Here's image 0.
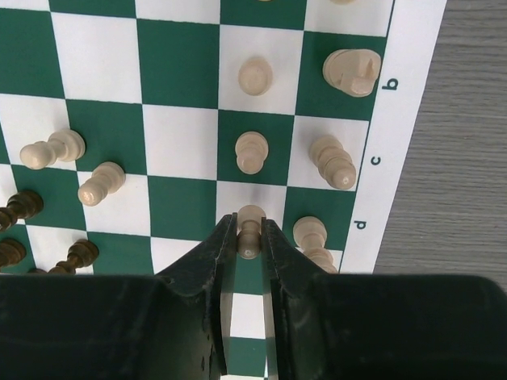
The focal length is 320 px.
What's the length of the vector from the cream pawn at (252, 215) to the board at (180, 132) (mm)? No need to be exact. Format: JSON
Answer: {"answer_mm": 54}
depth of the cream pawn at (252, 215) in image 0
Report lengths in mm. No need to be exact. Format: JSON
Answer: {"answer_mm": 158}
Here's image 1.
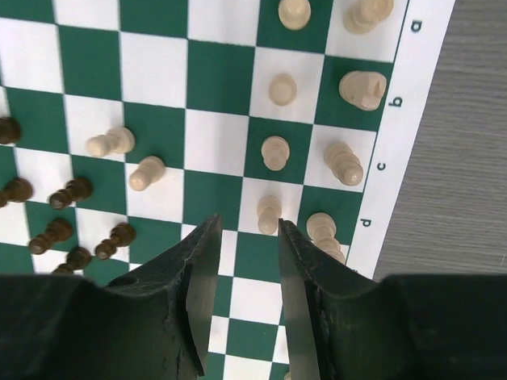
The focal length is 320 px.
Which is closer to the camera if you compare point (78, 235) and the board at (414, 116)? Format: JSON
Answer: {"answer": "board at (414, 116)"}
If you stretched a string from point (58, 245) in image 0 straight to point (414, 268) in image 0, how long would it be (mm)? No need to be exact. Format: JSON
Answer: {"answer_mm": 211}
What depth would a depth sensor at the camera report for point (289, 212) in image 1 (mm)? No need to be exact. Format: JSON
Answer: {"answer_mm": 200}
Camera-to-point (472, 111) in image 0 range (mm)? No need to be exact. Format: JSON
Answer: {"answer_mm": 149}
